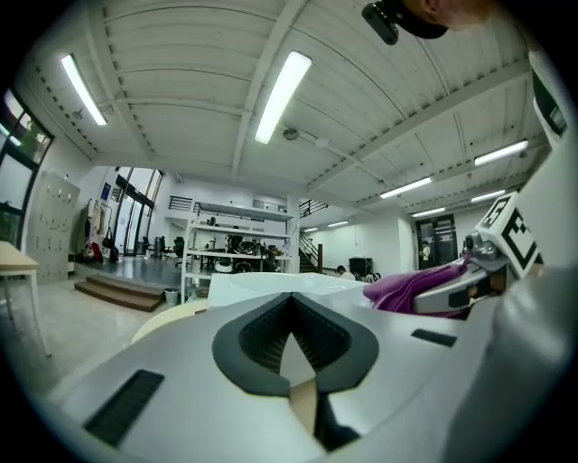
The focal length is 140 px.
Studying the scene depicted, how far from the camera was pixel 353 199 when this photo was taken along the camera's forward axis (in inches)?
164.23

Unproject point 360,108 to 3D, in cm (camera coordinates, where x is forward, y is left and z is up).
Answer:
(132.3, -93.9, 154.6)

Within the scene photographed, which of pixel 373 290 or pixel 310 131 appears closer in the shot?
pixel 373 290

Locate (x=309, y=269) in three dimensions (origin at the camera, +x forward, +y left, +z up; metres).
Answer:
(5.535, -0.859, -1.788)

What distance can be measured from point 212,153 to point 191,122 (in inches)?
31.36

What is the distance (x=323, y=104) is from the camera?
1352 millimetres

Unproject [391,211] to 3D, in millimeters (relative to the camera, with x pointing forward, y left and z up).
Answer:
(4314, -3773, 593)

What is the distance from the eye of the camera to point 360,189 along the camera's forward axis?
3469 millimetres

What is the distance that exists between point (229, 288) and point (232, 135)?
7.980ft

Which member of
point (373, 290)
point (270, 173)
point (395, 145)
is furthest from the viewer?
point (270, 173)

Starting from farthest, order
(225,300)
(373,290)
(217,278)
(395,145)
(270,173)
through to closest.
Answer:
(270,173)
(395,145)
(217,278)
(225,300)
(373,290)

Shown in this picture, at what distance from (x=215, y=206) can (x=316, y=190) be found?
2618 mm

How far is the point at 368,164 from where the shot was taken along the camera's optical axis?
7.901 feet

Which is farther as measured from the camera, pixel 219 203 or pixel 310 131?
pixel 219 203

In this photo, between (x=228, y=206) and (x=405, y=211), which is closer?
(x=228, y=206)

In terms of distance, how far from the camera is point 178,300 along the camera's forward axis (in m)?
1.929

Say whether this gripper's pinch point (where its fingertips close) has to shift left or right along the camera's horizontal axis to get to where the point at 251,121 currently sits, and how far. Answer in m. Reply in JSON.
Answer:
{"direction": "left", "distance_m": 0.549}

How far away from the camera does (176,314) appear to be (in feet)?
1.633

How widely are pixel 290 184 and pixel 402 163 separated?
2594mm

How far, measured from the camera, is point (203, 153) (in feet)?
7.441

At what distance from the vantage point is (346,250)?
5.546 metres

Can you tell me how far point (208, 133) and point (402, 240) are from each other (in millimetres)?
6283

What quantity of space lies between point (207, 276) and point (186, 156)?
2.452m

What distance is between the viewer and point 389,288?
0.144m

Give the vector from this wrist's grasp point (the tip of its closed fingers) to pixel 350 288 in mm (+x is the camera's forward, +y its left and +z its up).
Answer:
(219, -158, -109)

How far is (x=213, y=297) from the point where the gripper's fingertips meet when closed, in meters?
0.197

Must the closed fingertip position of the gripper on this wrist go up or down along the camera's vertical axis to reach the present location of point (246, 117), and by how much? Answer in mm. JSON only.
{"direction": "up", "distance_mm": 1435}
